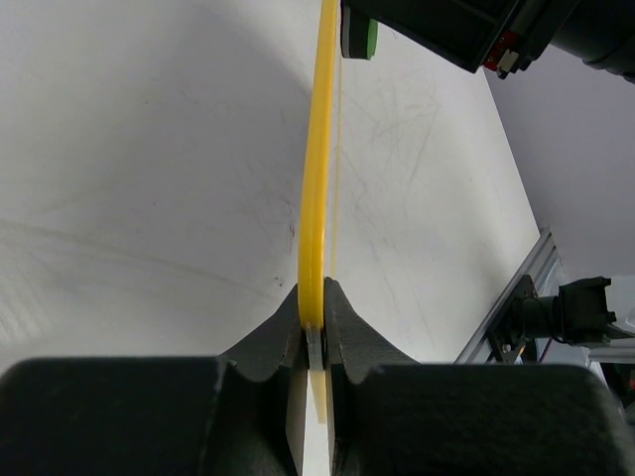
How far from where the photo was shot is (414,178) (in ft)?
1.585

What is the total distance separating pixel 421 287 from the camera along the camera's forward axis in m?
0.456

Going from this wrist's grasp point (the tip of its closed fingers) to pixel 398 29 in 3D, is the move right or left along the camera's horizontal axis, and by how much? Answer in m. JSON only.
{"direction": "right", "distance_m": 0.043}

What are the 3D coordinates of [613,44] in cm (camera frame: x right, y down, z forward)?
(13.8, -9.4, 18.2)

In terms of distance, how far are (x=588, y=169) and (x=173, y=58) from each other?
0.779 meters

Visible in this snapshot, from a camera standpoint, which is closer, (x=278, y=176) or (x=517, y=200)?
(x=278, y=176)

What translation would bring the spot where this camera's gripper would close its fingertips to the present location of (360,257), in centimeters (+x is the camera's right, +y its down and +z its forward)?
(4.2, -0.4, 24.4)

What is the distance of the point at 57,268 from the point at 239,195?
5.36 inches

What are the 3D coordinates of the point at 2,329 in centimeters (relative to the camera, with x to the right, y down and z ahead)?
(-16.7, 4.5, 20.2)

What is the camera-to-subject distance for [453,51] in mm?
199

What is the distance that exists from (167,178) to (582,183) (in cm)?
79.9

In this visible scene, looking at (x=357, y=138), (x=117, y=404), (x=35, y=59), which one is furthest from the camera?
(x=357, y=138)

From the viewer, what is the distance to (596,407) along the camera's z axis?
0.031m

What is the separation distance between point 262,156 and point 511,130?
66.8cm

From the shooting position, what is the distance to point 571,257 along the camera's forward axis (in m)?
0.828

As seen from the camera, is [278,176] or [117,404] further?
[278,176]

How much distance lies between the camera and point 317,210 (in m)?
0.100

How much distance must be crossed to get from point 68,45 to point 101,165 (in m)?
0.080

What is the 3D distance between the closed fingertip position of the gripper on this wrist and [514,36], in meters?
0.156

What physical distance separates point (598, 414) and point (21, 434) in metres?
0.045

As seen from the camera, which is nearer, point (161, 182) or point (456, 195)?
point (161, 182)

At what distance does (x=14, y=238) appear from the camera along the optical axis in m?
0.211

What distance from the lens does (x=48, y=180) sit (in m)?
0.226

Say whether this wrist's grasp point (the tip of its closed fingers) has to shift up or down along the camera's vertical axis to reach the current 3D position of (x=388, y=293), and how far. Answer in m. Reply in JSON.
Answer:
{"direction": "down", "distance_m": 0.035}

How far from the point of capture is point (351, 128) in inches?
16.51

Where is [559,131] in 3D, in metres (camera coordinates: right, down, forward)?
(0.467, -0.221, 0.754)

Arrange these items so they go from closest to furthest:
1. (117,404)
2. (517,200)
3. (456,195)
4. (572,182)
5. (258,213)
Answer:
(117,404)
(258,213)
(456,195)
(517,200)
(572,182)
